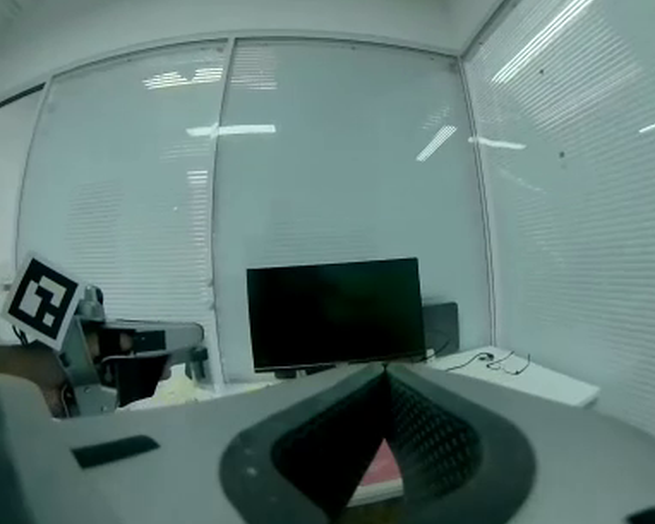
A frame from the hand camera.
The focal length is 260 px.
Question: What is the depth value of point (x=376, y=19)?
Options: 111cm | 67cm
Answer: 111cm

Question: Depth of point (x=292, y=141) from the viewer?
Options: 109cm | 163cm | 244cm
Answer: 109cm

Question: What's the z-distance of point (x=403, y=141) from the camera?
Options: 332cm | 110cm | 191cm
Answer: 110cm

